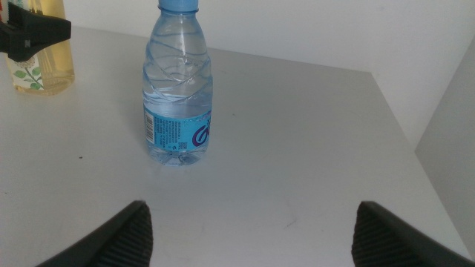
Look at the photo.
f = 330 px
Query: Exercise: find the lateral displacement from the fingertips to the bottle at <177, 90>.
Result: Left by 6.0 cm
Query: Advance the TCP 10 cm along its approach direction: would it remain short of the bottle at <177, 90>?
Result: Yes
